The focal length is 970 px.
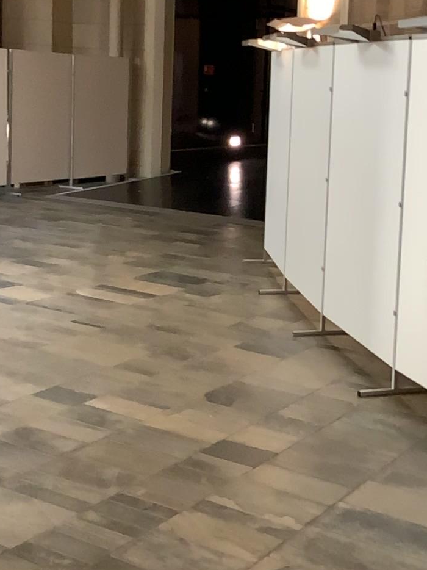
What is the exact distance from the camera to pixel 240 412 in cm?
496

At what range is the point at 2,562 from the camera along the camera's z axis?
11.5ft

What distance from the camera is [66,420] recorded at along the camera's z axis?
476 cm

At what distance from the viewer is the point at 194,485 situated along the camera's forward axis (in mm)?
4112

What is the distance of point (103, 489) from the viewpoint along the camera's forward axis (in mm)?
4056
